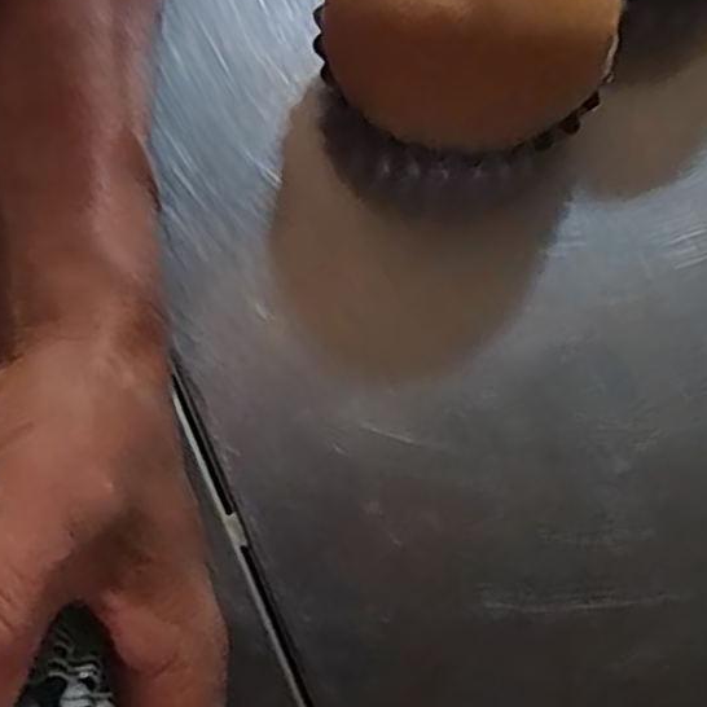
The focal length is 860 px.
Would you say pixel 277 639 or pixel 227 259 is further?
pixel 227 259

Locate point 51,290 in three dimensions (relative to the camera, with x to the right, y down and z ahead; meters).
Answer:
(-0.079, -0.017, 0.228)

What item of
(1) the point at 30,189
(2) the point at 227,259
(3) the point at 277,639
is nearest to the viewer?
(1) the point at 30,189

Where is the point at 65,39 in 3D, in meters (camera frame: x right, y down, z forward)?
(-0.085, -0.092, 0.251)

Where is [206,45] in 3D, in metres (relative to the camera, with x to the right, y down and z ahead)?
(-0.055, -0.115, 0.318)

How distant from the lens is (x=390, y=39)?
0.864 ft

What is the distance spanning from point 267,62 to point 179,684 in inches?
8.48

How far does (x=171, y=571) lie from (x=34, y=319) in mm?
77

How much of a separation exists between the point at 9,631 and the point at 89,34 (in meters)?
0.175

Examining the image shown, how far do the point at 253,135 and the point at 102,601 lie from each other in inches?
6.96

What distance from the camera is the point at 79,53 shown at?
250mm

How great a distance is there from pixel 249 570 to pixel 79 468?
0.101m

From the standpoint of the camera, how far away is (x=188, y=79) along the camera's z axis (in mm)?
316

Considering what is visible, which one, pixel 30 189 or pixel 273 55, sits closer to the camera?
pixel 30 189

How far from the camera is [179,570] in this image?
0.209m

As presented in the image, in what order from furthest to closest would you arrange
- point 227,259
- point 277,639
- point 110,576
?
point 227,259, point 277,639, point 110,576

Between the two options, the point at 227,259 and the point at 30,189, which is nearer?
the point at 30,189

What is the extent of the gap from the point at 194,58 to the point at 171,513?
0.600 feet

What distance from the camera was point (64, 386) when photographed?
20.0cm

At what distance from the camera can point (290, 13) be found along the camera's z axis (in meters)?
0.324

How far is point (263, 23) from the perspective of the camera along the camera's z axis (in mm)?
321

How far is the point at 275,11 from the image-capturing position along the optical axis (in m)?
0.324

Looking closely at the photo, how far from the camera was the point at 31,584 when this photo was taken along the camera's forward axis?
0.529ft
